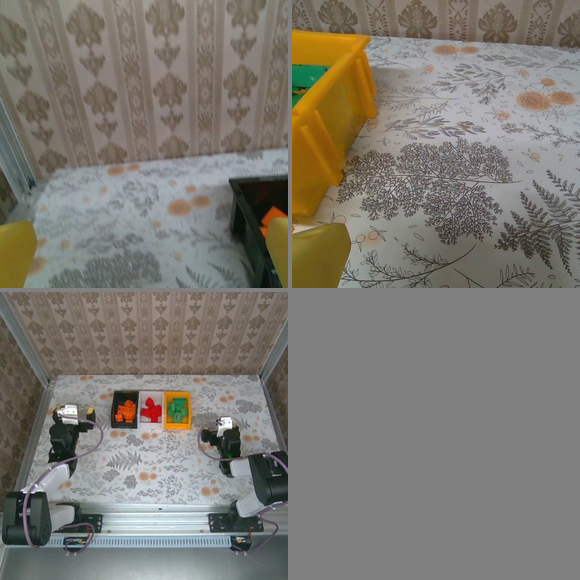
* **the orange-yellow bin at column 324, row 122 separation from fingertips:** 13.9 cm.
